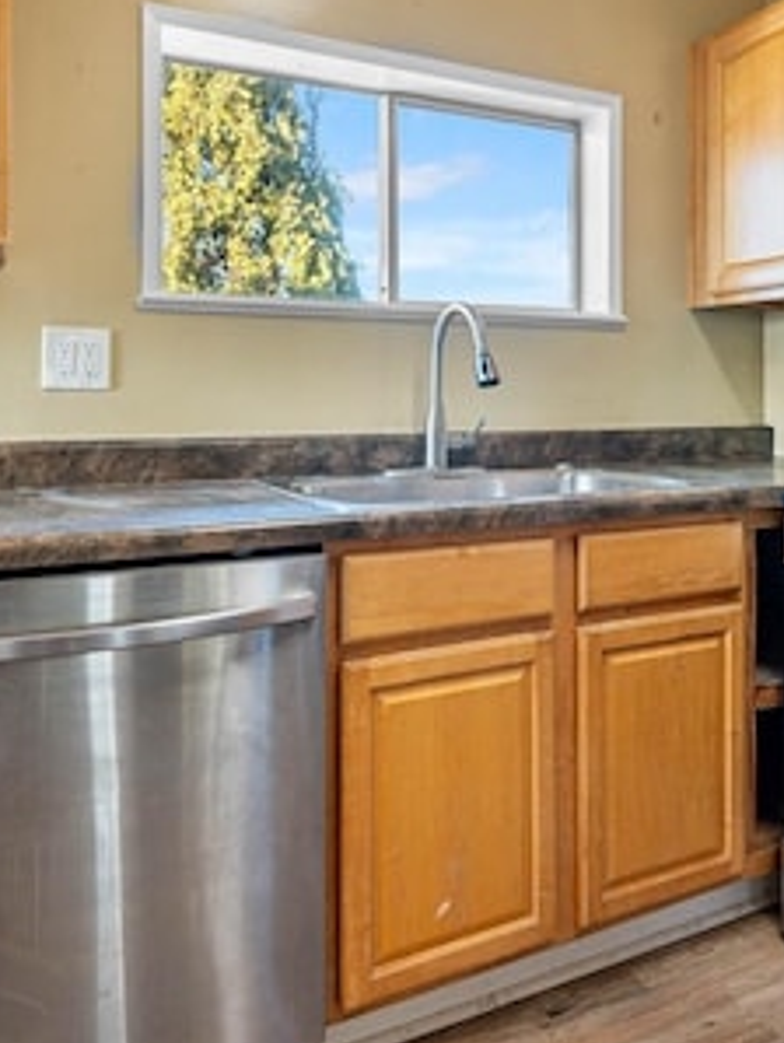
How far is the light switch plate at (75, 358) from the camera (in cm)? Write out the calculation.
Edges: (39, 358), (112, 358)
Actual span: about 14.9 cm
Apparent span = 112 - 39 = 73 px
Focal length: about 1000 px
Distance from the camera = focal length * actual span / apparent span = 1000 * 14.9 / 73 = 204.1 cm
